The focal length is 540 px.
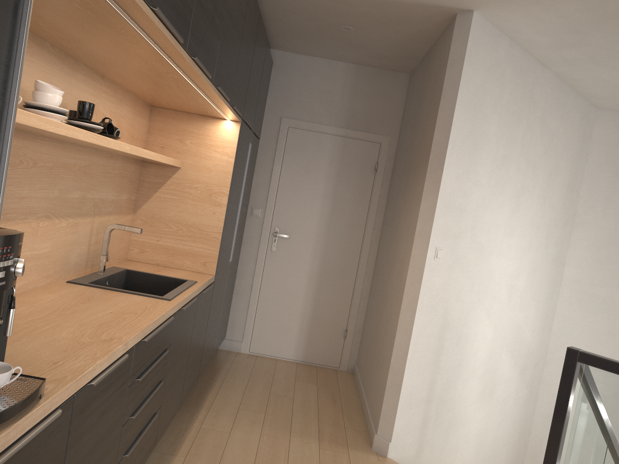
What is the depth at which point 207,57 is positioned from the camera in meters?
2.27

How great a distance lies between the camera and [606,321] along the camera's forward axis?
4.81m

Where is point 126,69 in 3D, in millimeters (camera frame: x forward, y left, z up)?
(2394, 817, 725)

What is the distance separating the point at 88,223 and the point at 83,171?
1.01ft

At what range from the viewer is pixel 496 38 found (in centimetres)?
333

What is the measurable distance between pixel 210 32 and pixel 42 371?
1483mm

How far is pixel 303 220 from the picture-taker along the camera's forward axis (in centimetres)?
477

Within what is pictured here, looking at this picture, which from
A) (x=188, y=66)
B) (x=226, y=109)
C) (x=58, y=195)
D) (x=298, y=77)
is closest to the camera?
(x=188, y=66)

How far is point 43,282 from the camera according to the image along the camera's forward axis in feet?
8.00

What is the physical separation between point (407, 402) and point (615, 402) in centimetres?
128

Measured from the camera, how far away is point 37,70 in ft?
6.83

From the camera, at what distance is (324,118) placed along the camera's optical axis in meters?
4.72

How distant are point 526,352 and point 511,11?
2.78 metres

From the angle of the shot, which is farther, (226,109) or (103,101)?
(226,109)

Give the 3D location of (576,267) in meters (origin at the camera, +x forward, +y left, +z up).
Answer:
(4.78, -2.38, -0.32)

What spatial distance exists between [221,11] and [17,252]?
1559 mm

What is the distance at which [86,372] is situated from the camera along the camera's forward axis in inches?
60.1

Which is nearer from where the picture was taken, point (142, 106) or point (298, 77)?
point (142, 106)

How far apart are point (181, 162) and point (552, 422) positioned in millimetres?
2578

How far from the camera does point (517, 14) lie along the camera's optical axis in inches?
120

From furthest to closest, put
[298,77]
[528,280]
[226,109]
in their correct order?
[298,77], [528,280], [226,109]

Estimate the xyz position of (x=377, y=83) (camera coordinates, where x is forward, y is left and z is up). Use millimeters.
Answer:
(4703, -597, 1307)
